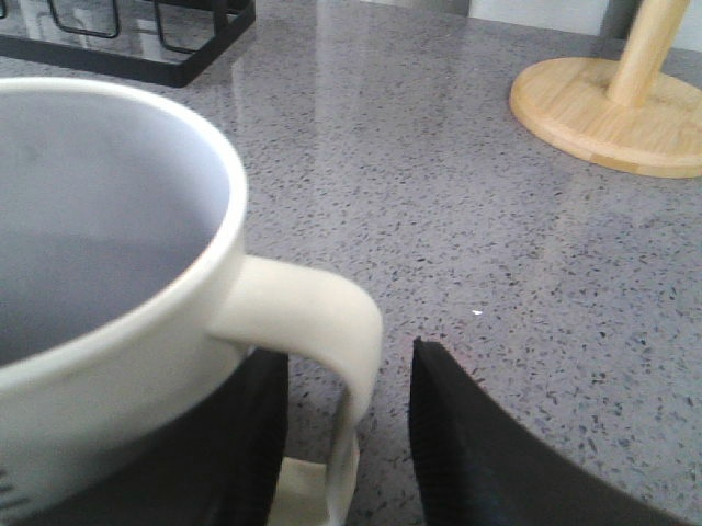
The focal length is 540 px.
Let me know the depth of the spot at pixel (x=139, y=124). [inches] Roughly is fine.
4 in

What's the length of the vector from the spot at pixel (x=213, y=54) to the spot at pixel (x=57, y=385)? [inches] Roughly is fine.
13 in

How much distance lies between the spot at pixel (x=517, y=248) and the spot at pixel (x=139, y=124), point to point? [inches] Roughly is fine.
7 in

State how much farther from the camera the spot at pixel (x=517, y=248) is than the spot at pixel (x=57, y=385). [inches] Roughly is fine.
7 in

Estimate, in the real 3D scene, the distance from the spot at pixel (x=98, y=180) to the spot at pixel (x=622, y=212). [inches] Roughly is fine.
10 in

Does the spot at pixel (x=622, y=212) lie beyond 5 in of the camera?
yes

